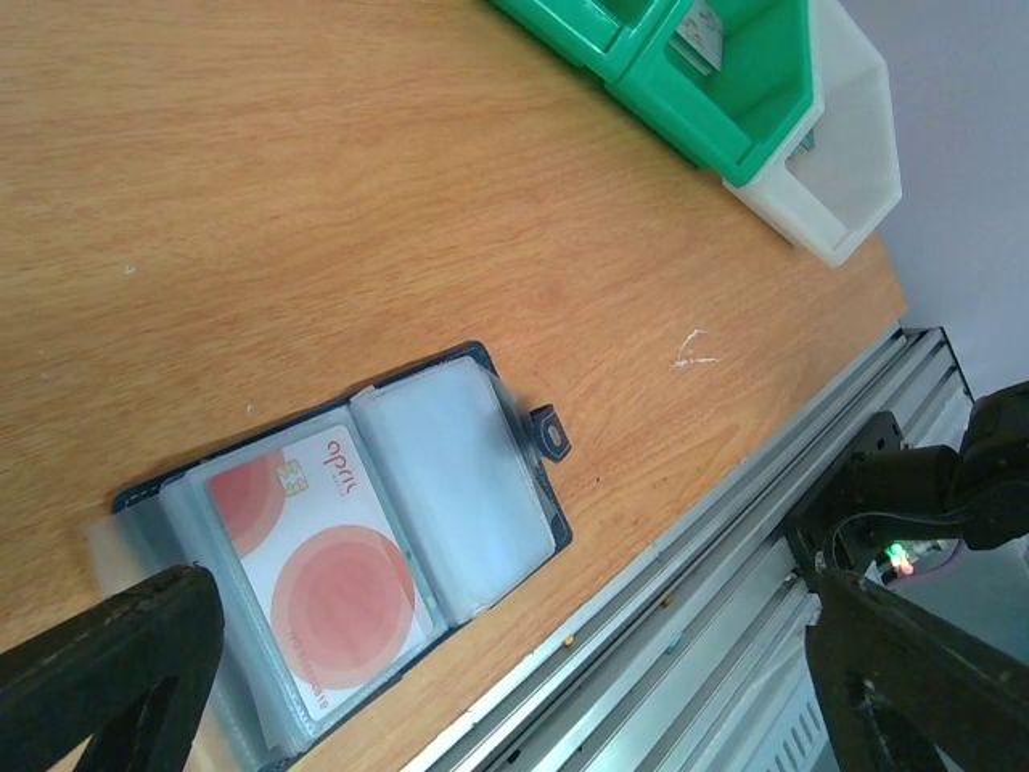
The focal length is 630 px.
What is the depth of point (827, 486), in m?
0.428
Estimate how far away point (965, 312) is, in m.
0.641
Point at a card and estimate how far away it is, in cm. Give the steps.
Location: (323, 558)
Opposite edges: (276, 452), (377, 675)
Span in pixels = sqrt((377 - 276)**2 + (675 - 452)**2) = 245 px
True span ~ 8.4 cm
Distance from the camera = focal length * true span / span in pixels = 630 * 8.4 / 245 = 21.6 cm
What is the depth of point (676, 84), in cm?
36.9
